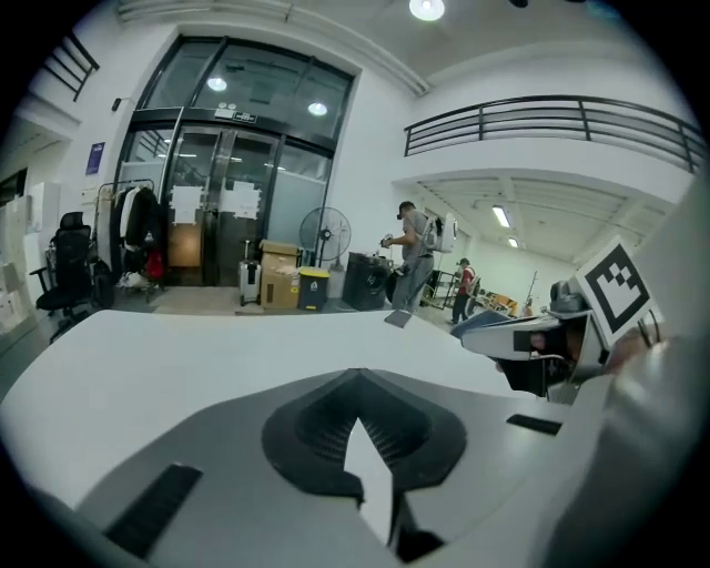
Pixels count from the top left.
Operator: Give me the range from the camera to the point at (438, 152).
a: 2.09m
b: 3.90m
Robot: a
Operator: Work out how far the point at (452, 164) is from the camera's viewpoint.
a: 4.29m
b: 0.90m
c: 1.96m
Robot: c
Operator: What's the length of the vector from the point at (209, 313) to the point at (261, 263)?
a: 3.22m
b: 0.95m
c: 1.74m
d: 0.51m
Robot: b
Operator: Looking at this photo, what's the depth of the point at (209, 313)?
a: 1.57m
b: 0.30m
c: 0.52m
d: 0.90m
Robot: a
